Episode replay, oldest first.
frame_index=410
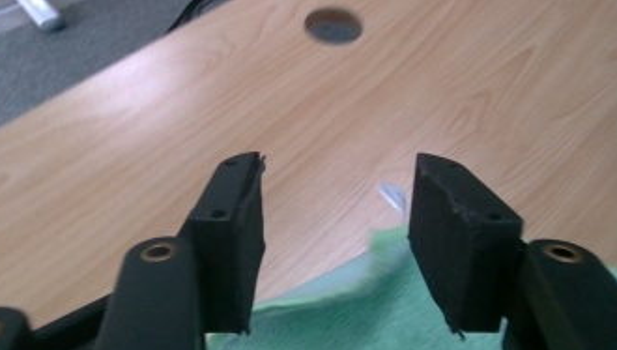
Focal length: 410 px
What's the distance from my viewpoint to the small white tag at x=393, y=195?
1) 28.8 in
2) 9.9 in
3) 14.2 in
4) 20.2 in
2) 9.9 in
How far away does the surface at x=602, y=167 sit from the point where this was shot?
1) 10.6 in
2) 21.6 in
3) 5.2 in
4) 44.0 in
1) 10.6 in
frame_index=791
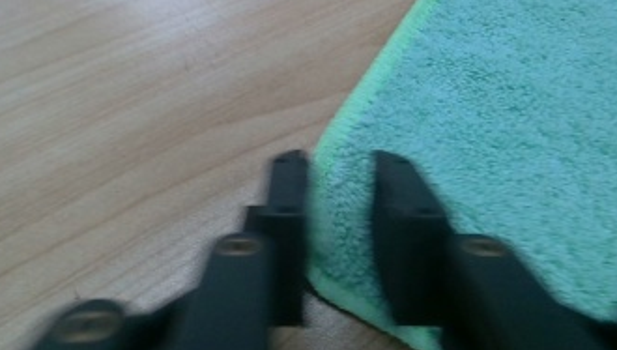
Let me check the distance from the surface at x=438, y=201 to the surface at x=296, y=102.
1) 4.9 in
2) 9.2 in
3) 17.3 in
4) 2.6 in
4) 2.6 in
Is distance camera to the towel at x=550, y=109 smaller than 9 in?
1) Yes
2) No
1) Yes
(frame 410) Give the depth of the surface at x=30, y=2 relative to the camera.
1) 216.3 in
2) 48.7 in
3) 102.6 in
2) 48.7 in
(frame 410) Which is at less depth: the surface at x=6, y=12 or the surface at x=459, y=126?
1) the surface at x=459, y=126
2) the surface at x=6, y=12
1) the surface at x=459, y=126
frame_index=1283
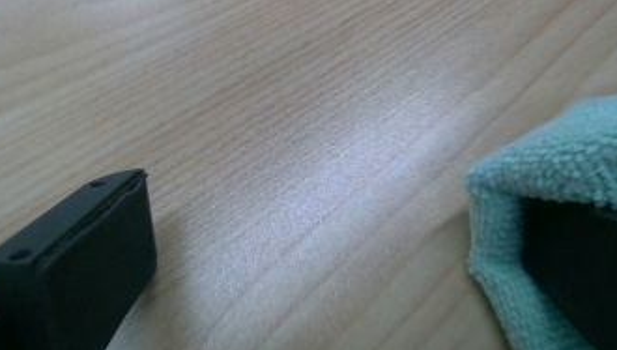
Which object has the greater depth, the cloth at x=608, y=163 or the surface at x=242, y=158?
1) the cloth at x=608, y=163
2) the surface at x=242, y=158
2) the surface at x=242, y=158
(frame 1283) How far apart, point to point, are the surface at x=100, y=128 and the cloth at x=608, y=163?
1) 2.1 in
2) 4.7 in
2) 4.7 in
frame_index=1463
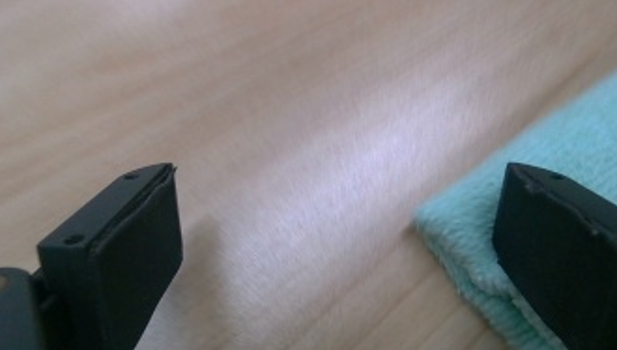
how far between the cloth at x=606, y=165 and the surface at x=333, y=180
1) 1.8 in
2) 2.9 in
2) 2.9 in
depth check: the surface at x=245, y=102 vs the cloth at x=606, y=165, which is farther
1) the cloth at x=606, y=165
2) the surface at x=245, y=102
2) the surface at x=245, y=102
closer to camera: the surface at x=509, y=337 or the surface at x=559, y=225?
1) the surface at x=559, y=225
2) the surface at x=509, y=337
1) the surface at x=559, y=225
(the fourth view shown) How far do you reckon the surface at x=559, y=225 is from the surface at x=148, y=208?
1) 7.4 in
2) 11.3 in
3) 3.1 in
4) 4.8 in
3) 3.1 in
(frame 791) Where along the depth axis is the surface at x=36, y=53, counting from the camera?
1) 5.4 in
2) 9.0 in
1) 5.4 in
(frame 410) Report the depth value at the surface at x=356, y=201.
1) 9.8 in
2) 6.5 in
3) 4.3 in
1) 9.8 in
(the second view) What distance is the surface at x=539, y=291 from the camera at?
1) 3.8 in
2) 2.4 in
2) 2.4 in
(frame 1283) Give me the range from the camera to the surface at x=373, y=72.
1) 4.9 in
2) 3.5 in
1) 4.9 in
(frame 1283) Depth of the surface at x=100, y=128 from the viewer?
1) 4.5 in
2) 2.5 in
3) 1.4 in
1) 4.5 in
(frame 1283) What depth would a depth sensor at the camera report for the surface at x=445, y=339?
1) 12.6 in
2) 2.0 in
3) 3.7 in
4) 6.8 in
3) 3.7 in
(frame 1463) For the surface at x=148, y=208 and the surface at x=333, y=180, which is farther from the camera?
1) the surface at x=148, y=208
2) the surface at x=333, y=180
2) the surface at x=333, y=180
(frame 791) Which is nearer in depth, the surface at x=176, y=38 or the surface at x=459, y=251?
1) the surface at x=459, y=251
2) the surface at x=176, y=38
1) the surface at x=459, y=251
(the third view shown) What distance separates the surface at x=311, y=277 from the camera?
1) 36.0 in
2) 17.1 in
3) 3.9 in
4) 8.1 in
3) 3.9 in
